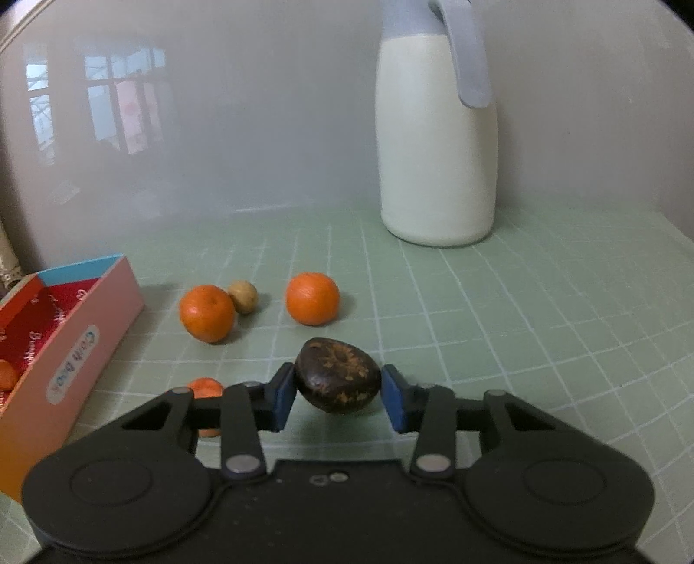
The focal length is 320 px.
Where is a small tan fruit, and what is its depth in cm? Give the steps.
Position in the image: (243, 296)
Opposite edges: (236, 281), (252, 312)
Size in the image = √((252 − 236)² + (312 − 281)²) = 35 px
Real size ≈ 2.7 cm
Depth = focal length × real size ÷ size in the image = 320 × 2.7 ÷ 35 = 24.7 cm
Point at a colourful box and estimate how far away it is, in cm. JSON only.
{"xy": [87, 320], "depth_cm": 19.1}
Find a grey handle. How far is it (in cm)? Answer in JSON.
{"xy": [470, 61], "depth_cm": 17.4}
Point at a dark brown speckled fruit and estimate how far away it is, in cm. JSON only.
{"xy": [338, 374], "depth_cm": 12.8}
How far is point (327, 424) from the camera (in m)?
0.163
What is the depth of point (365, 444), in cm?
15.0
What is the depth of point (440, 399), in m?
0.087
